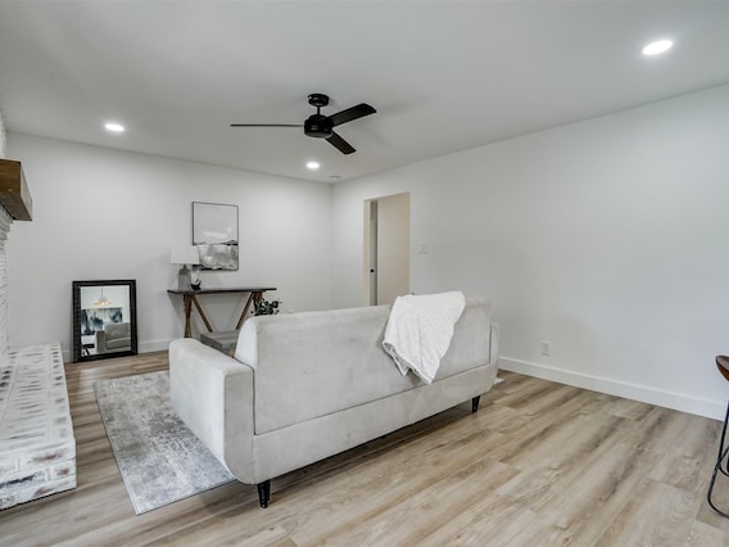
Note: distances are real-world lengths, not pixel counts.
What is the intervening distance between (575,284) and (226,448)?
3.14 meters

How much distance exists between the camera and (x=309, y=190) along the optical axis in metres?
6.10

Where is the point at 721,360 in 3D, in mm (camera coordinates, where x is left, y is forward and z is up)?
(-1699, 1801, -411)

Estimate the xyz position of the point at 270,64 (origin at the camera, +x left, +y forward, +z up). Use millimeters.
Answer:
(601, 2511, 1335)

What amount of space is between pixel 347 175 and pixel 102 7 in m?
3.86

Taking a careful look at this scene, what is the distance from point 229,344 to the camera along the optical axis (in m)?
3.18

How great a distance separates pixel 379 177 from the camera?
5.47 meters

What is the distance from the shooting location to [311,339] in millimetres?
1823

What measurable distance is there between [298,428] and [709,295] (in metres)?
2.97

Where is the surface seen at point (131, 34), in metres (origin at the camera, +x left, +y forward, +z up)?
(1.29, 2.20, 1.33)

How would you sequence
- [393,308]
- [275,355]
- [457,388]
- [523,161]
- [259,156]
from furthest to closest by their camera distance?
[259,156]
[523,161]
[457,388]
[393,308]
[275,355]

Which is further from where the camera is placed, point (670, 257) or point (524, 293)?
point (524, 293)

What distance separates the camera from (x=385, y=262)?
6309mm

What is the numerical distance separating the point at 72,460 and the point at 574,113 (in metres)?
4.08

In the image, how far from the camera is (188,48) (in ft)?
7.65

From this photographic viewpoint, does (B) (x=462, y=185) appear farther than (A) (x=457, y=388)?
Yes

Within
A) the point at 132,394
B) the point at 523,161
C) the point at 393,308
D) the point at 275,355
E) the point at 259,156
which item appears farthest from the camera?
the point at 259,156

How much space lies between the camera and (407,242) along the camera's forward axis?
610 cm

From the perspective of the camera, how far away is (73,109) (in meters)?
3.32

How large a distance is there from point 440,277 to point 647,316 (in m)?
2.13

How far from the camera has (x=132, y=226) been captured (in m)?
4.61

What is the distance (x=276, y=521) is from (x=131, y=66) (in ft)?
9.15
